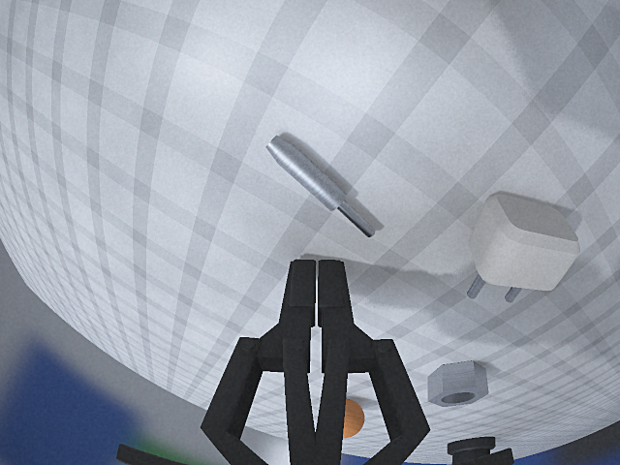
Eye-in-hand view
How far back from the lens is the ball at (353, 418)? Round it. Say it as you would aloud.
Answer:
twenty centimetres
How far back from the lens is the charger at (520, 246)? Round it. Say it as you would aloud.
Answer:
six centimetres
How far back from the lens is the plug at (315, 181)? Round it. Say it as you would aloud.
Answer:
nine centimetres
